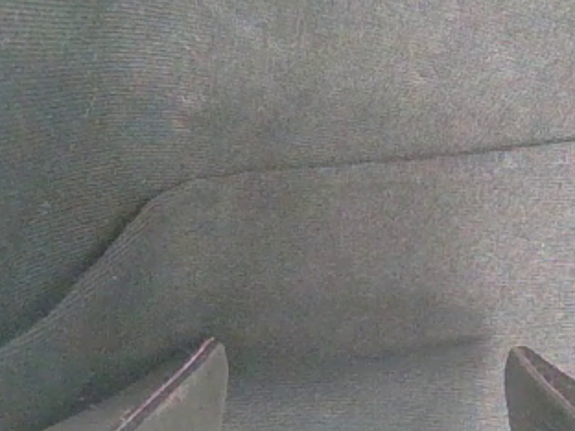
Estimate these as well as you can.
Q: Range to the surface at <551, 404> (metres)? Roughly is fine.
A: 0.11 metres
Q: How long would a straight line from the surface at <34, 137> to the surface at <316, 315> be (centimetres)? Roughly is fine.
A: 6 centimetres
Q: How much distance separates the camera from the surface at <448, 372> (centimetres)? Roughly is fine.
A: 16 centimetres
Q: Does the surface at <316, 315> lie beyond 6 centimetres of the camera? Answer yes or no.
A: yes
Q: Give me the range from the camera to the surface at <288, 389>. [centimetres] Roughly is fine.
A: 16 centimetres
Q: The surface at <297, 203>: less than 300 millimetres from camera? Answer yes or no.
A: yes
